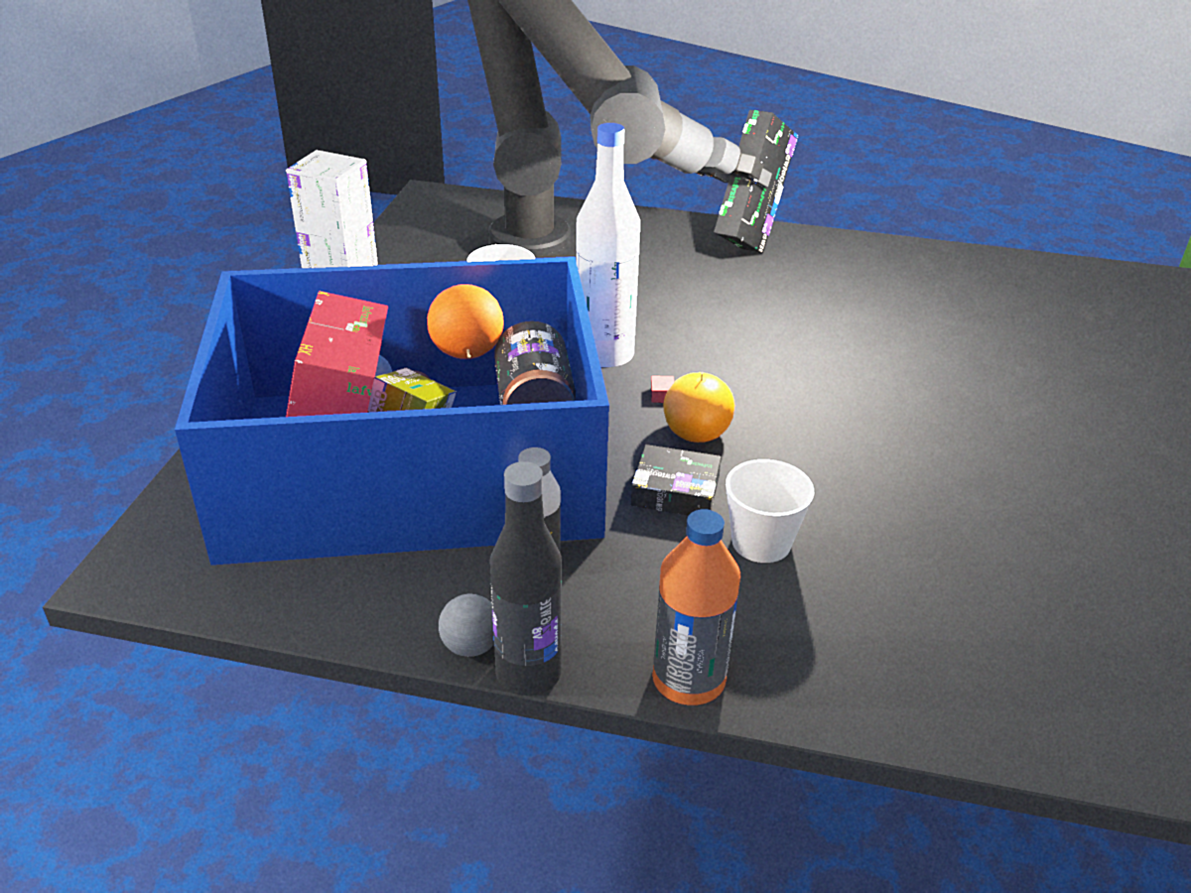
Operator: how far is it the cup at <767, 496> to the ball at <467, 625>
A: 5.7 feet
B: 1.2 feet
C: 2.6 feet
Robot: B
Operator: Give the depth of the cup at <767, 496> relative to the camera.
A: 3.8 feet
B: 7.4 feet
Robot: A
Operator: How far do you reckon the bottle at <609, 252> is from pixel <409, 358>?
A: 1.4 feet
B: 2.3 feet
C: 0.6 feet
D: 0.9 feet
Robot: D
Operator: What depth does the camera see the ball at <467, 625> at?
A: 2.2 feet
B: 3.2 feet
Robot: B
